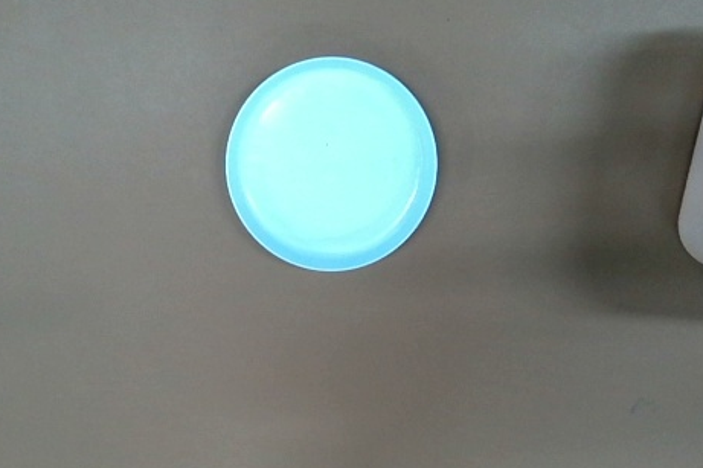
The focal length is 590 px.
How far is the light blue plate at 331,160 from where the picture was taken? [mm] approximately 531mm
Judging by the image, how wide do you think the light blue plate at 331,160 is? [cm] approximately 18.8cm
